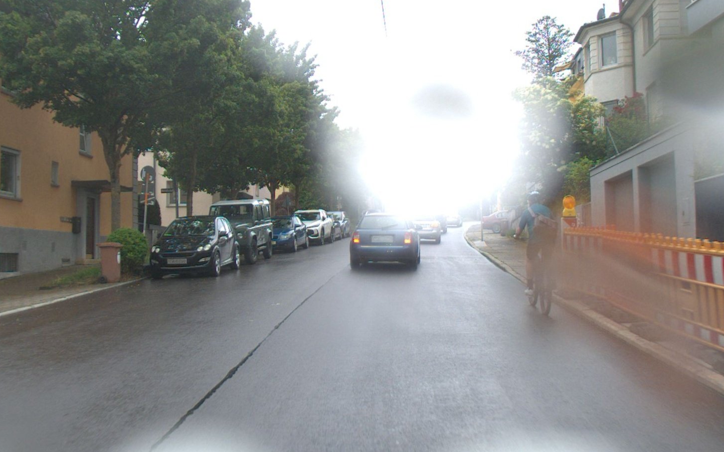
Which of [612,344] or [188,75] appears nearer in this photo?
[612,344]

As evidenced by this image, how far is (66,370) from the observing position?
25.7ft

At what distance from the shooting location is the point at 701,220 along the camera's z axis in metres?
14.0

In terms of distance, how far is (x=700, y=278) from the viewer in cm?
801

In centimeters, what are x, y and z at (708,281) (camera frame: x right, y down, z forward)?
(337, 52, 788)

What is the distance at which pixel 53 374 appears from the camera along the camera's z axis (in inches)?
305

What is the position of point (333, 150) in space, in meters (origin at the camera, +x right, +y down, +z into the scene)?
(-1.54, -3.96, 43.73)

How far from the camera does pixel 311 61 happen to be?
42436 millimetres

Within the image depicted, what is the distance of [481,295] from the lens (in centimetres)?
1462

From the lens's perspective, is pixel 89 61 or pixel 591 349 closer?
pixel 591 349

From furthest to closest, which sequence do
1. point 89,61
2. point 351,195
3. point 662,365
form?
point 351,195 > point 89,61 > point 662,365

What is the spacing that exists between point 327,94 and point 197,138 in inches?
918

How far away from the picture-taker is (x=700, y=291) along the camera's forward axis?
8.03 metres

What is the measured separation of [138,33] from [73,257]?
9263 millimetres

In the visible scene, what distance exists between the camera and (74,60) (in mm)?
17607

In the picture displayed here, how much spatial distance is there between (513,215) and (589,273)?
32.0 metres

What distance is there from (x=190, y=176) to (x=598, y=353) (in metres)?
21.7

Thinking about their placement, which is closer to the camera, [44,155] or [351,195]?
[44,155]

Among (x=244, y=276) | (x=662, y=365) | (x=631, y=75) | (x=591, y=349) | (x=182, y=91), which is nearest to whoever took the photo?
(x=662, y=365)

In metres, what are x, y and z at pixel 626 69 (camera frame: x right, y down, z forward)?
(11.95, -6.73, 36.23)

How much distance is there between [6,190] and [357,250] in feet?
38.0

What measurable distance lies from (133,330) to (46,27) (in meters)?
12.2

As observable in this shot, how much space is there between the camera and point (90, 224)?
90.6 feet
